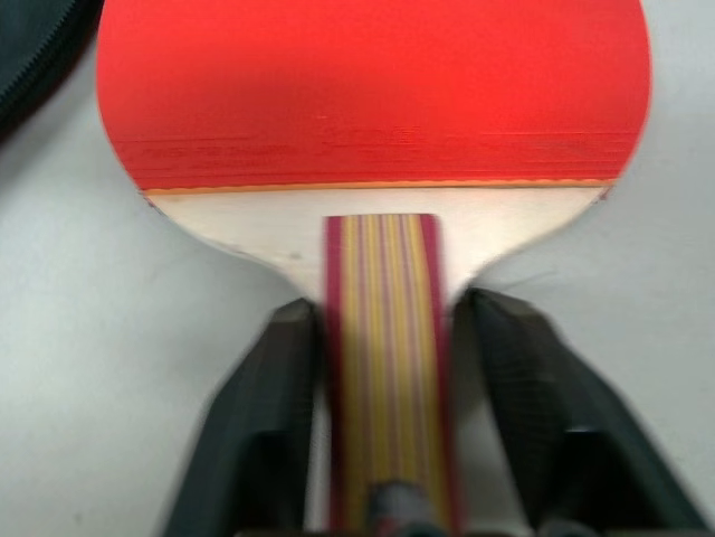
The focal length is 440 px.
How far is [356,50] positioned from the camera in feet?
0.348

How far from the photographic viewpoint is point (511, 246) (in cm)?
9.8

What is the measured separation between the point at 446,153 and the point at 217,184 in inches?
2.14

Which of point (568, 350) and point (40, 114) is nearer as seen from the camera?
point (568, 350)

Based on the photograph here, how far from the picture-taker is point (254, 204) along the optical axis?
0.102m

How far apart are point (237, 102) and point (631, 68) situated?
95 millimetres

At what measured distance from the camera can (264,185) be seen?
0.103m

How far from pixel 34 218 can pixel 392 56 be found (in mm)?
103

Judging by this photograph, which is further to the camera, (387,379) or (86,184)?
(86,184)

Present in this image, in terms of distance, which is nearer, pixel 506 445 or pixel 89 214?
pixel 506 445

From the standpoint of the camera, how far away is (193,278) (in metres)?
0.111

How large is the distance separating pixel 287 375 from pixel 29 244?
92mm

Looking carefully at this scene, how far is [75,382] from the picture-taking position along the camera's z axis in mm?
105

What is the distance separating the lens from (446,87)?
0.345 feet

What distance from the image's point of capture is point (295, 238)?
0.098 meters

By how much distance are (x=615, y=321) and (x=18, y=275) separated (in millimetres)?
149

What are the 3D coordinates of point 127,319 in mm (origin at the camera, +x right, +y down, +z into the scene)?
(-56, 13, 109)

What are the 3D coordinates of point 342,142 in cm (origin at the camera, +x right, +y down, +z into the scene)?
(-0.2, -3.0, 10.6)

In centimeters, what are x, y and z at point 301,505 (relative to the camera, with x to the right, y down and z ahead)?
(-0.8, 3.7, 6.8)

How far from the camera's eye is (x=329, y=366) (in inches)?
3.38

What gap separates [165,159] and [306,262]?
43mm
